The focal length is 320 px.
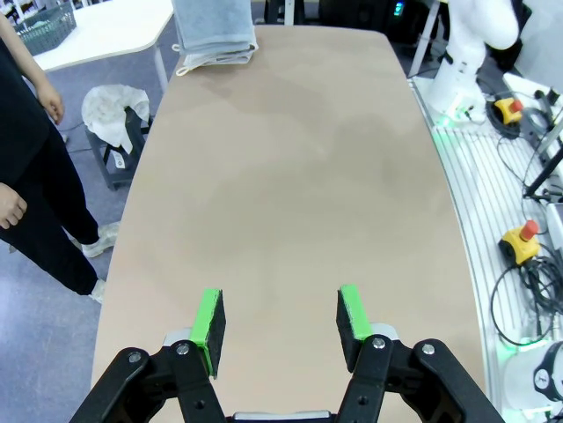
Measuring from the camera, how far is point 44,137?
2.314ft

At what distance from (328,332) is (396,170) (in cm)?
32.9

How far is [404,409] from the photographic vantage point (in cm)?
36.7

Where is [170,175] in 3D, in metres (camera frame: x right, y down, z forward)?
(-0.203, -0.077, 0.563)

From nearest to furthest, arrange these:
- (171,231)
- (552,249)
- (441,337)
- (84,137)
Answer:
(441,337), (171,231), (552,249), (84,137)

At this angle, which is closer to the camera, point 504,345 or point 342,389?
point 342,389

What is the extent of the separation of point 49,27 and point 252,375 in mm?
1363

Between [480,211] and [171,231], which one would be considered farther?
[480,211]

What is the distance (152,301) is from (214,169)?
0.26 metres

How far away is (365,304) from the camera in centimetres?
44.7

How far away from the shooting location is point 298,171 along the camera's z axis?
0.57 m

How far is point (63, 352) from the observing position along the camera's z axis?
46.11 inches

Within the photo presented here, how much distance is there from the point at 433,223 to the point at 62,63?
1.21 m

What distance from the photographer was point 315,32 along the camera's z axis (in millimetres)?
843

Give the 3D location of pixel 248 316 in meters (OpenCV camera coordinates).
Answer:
(-0.045, 0.141, 0.438)

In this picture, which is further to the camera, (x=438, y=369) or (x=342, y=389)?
(x=342, y=389)

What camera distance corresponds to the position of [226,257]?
0.48 meters

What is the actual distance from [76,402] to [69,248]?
766 mm

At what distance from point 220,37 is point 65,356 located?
4.836 ft

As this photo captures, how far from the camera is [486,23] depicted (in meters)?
0.52

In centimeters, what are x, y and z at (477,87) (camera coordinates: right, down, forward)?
(60.3, -39.7, 78.7)

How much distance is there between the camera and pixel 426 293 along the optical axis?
0.46 metres

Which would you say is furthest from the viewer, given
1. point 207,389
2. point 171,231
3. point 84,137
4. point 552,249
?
point 84,137
